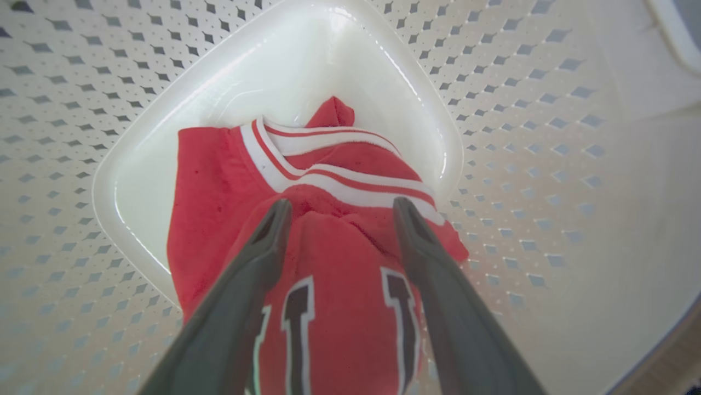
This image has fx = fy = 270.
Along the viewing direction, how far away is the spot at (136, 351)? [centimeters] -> 15.9 cm
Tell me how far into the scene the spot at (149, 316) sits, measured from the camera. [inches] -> 7.0 in
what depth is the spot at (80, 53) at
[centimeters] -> 12.2 cm
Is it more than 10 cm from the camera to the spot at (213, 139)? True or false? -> True
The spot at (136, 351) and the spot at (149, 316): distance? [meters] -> 0.024 m
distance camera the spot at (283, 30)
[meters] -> 0.181 m
